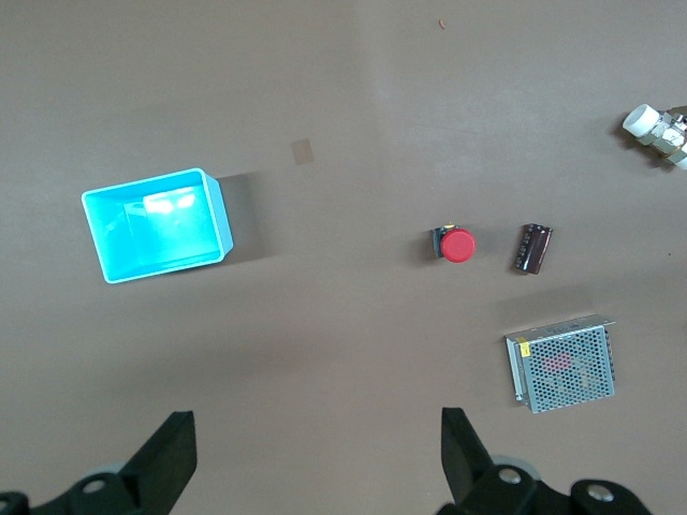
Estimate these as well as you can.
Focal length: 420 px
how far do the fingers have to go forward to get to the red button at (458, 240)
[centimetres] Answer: Roughly 31.2 centimetres.
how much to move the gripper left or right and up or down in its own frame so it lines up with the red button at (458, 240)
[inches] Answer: Move 5.4 inches right and 2.3 inches up.
